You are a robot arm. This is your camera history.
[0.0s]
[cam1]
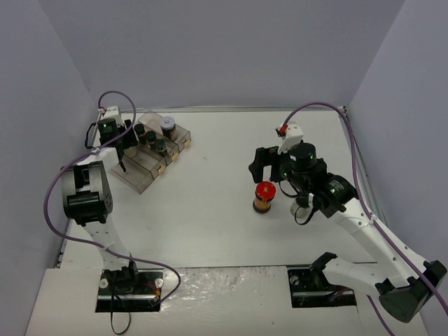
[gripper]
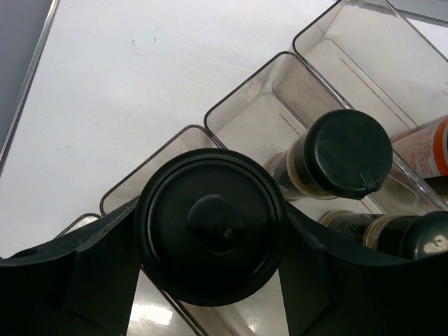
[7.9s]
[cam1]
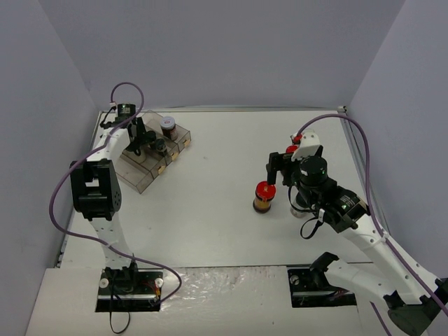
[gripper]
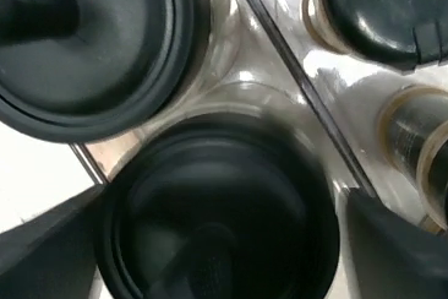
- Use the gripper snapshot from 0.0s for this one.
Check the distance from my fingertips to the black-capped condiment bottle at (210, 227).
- Approximately 66 millimetres.
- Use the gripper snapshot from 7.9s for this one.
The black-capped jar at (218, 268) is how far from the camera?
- Approximately 95 millimetres.
